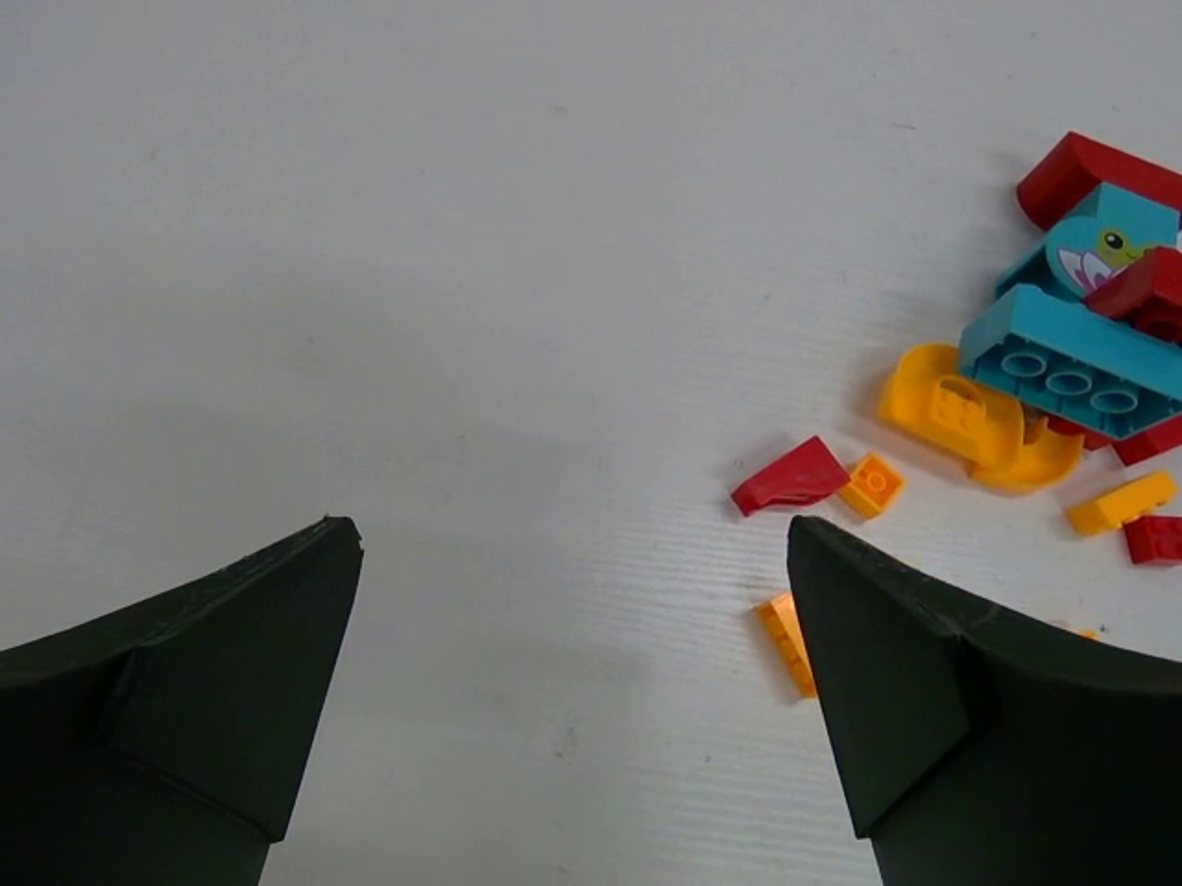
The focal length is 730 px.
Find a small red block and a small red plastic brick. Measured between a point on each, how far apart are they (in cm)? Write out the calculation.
Small red block: at (1155, 536), depth ≈ 24.7 cm
Small red plastic brick: at (806, 475), depth ≈ 23.4 cm
Offset across the image ≈ 12.7 cm
Depth offset = 24.7 - 23.4 = 1.3 cm
Straight-line distance = √(offset across the image² + depth offset²) = √(12.7² + 1.3²) = 12.8 cm
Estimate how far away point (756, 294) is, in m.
0.273
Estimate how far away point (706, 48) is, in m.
0.313
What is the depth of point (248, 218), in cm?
26.0
